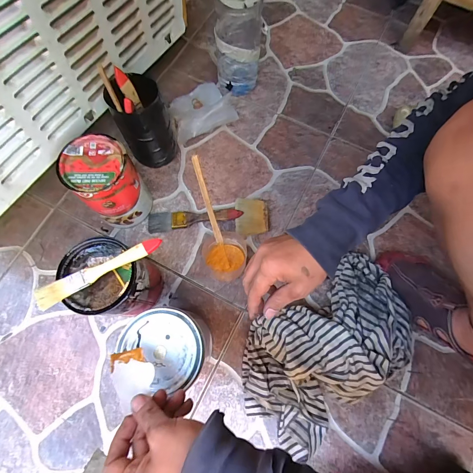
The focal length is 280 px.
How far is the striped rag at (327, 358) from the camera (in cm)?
42.8
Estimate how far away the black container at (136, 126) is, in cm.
48.6
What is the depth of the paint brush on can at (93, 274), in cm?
35.4
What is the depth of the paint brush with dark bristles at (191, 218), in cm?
51.7
